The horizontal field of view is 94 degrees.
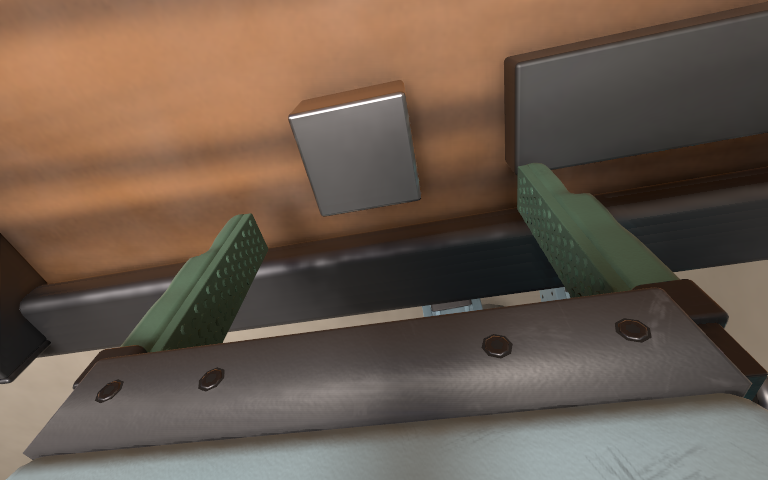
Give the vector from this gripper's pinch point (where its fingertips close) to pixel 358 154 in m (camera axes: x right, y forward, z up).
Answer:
(-0.011, 0.003, 0.025)

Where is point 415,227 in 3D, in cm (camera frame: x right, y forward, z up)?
(1.7, 19.8, 0.7)

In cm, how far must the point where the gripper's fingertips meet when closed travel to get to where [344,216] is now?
5.8

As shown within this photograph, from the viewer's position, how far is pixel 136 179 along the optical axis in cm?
19.4

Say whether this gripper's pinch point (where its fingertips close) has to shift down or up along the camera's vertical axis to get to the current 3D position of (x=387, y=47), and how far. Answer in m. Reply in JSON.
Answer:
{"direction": "up", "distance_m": 0.072}

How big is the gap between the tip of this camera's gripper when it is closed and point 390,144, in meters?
0.029

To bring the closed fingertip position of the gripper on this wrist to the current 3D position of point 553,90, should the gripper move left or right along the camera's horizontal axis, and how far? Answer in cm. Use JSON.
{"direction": "right", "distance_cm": 7.0}

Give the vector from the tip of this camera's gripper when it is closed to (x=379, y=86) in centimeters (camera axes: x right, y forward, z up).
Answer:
(-0.2, 0.7, 5.6)

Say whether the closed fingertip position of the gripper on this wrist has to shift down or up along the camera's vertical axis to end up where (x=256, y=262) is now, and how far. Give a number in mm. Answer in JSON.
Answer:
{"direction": "down", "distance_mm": 22}

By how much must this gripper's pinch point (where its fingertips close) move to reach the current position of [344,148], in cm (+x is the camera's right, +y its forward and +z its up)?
(-1.7, 0.2, 2.7)

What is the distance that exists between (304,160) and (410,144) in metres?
0.047

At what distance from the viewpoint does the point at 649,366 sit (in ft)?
0.165

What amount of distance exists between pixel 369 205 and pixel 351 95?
4.9cm

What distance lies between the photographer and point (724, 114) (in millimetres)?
152

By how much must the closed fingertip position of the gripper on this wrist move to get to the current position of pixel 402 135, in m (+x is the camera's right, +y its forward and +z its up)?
(0.008, -0.001, 0.032)

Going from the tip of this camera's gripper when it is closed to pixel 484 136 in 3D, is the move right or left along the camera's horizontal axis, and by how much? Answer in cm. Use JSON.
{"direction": "right", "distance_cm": 5.1}

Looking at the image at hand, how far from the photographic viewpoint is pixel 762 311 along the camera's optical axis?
0.984 meters

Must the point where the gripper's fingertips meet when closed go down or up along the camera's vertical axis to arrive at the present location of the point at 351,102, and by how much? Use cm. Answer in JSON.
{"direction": "up", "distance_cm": 4.3}

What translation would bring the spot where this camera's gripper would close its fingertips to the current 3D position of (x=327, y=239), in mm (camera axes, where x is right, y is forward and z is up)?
(-32, 54, -12)

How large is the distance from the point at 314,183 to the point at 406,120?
5.0cm
